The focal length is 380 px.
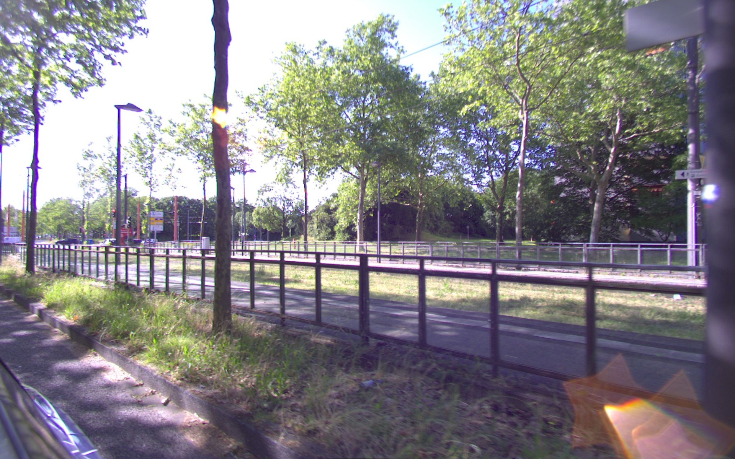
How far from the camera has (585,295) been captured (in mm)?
8966

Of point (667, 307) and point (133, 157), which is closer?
point (667, 307)

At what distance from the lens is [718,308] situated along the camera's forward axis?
7.33 m

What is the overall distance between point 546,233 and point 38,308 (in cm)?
3571

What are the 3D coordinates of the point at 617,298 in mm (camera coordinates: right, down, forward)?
(5646, 1508, 8425)

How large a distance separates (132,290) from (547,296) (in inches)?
369

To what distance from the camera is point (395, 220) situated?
162ft

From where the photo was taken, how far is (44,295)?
346 inches

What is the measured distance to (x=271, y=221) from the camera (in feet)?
214

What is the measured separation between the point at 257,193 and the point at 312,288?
5879cm

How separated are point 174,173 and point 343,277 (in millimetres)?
33493

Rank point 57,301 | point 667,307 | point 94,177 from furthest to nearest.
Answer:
point 94,177 > point 57,301 > point 667,307

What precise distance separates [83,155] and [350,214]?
115 feet

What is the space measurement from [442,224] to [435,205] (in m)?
12.2

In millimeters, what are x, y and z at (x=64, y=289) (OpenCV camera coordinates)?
(-6693, 1350, 8614)

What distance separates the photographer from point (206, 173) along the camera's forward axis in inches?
1029

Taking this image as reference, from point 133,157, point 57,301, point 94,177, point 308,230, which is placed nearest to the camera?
point 57,301

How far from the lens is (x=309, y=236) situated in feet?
191

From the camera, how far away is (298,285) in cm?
1156

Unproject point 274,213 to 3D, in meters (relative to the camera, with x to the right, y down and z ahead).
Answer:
(-15.35, -2.56, 67.07)

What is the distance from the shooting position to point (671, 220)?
91.8 feet

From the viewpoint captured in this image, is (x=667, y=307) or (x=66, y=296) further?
(x=66, y=296)

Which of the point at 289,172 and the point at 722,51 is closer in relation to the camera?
the point at 722,51
